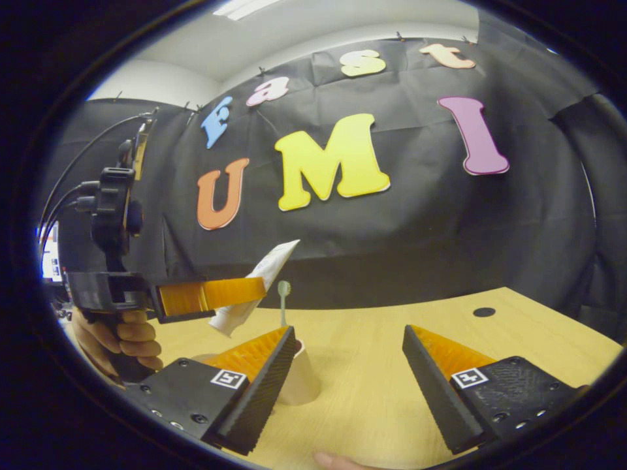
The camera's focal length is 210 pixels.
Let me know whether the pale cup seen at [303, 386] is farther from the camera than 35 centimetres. Nope
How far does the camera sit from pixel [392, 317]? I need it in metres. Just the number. 0.431
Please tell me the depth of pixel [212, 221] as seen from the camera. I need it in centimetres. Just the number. 77.9
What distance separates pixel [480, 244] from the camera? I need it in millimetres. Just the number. 398
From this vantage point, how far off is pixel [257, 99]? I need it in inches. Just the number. 30.1
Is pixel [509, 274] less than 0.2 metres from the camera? Nope
